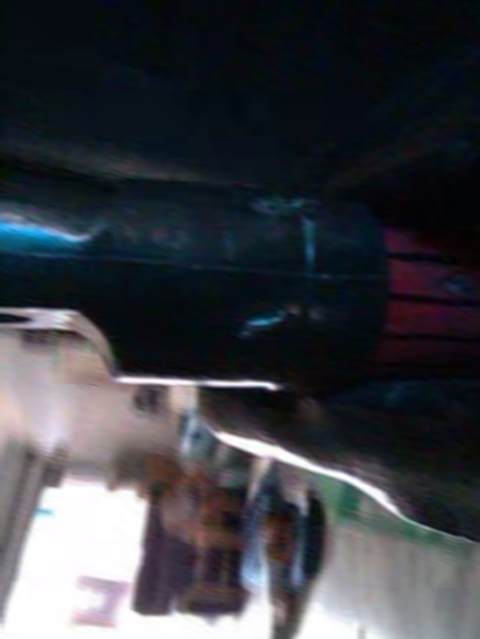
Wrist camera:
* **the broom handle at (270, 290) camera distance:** 0.06 m
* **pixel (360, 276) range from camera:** 0.06 m
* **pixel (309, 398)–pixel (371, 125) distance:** 0.03 m
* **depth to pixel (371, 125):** 0.06 m
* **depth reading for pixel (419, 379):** 0.06 m
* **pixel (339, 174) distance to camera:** 0.07 m
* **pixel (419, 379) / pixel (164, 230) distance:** 0.03 m
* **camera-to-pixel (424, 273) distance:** 0.06 m
